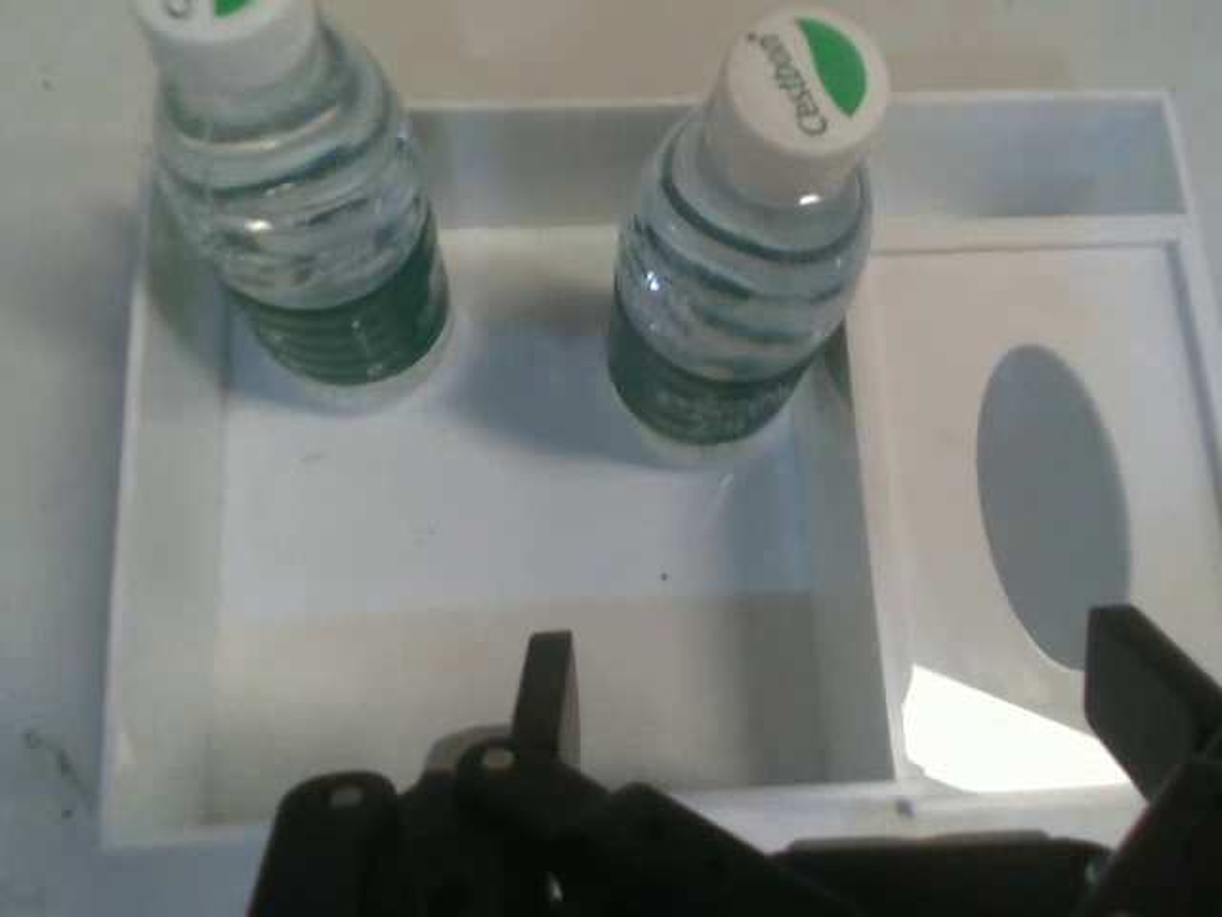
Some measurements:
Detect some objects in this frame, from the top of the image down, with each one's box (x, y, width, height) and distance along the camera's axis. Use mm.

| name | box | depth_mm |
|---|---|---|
| clear plastic water bottle | [136, 0, 313, 407] | 243 |
| clear plastic water bottle | [609, 10, 279, 437] | 246 |
| white plastic tray | [103, 94, 1119, 752] | 313 |

